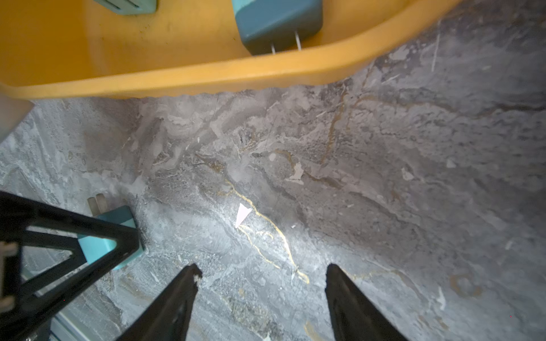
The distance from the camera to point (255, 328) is 14.8 cm.
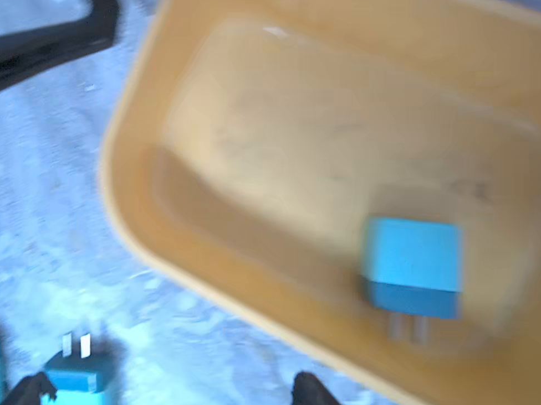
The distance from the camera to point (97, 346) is 23.2 cm.
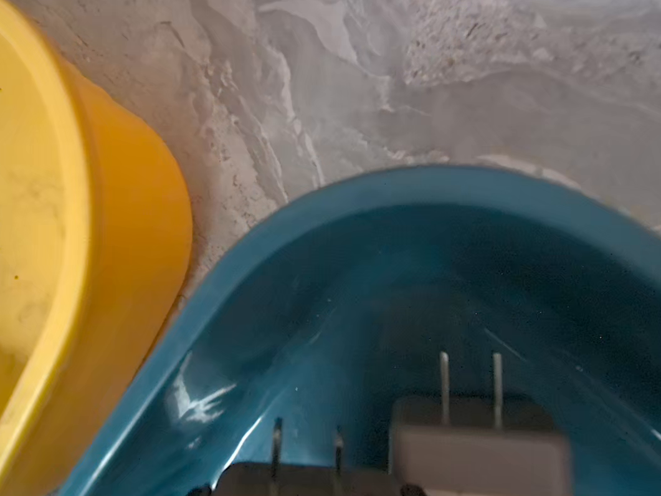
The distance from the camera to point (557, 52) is 12.4 cm.
